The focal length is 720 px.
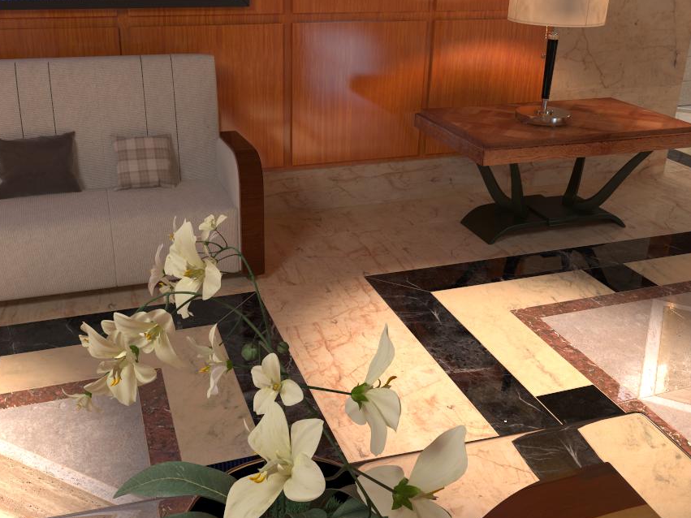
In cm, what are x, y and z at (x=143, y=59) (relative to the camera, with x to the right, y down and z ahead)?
(-90, -89, 314)

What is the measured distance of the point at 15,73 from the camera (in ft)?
9.75

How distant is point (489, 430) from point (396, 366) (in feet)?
1.46

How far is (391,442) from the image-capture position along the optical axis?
2.29 metres

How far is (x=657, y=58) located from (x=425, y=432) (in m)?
3.27

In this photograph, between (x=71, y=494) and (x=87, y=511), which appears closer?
(x=87, y=511)

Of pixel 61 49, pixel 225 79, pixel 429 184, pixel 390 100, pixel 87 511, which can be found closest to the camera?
pixel 87 511

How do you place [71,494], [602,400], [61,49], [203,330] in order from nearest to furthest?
[71,494], [602,400], [203,330], [61,49]

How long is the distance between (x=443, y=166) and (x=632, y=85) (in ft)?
4.44

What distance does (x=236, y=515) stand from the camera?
28.2 inches

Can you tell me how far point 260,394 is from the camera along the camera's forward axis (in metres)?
0.81

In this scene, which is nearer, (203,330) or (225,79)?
(203,330)

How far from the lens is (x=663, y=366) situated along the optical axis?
2.74 metres

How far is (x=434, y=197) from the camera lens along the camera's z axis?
431 cm

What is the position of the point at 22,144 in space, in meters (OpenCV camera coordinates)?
(-1.37, -0.49, 2.99)

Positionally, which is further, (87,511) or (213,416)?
(213,416)

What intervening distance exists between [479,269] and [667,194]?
1775 mm

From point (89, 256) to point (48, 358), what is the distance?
1.51 ft

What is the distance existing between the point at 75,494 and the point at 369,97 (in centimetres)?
254

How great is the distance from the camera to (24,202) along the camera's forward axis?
2948 mm

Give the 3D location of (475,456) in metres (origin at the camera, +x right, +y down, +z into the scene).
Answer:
(0.27, 0.40, 1.51)

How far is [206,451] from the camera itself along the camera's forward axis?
222 cm

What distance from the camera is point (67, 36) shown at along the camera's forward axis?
321 cm
